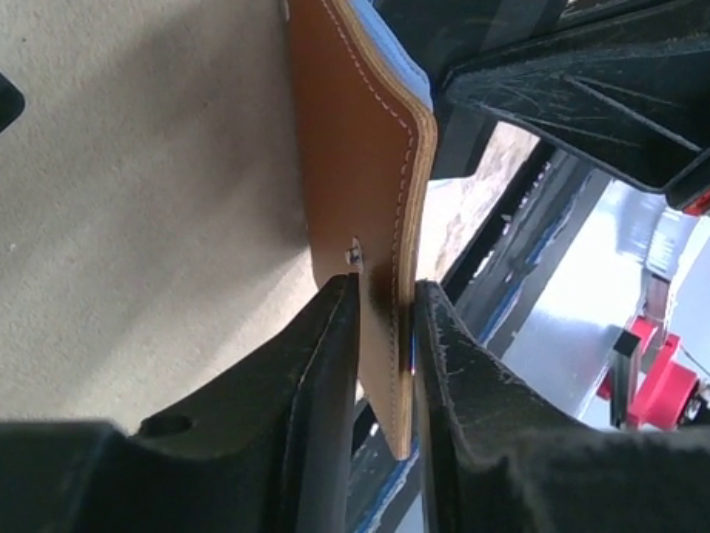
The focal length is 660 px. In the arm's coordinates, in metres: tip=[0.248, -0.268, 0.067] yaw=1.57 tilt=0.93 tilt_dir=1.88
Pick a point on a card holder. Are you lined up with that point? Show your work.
Card holder: pixel (367, 128)
Where the gripper would land if lowered straight down: (212, 192)
Error right in the picture ≈ 0.003 m
Error up in the picture ≈ 0.038 m
Picture right, in the arm's axes = (cos(yaw), sin(yaw)) = (cos(1.57), sin(1.57)) = (0.001, 1.000)
Picture up, in the arm's axes = (-sin(yaw), cos(yaw)) = (-1.000, 0.001)
Move = error right · picture right + error up · picture up = 0.003 · (0.001, 1.000) + 0.038 · (-1.000, 0.001) = (-0.038, 0.003) m
New position = tip + move = (0.248, -0.268) + (-0.038, 0.003) = (0.210, -0.265) m
Distance to move = √((-0.038)² + 0.003²) = 0.038 m
Lined up (within 0.02 m)? 0.038 ≥ 0.02, so no
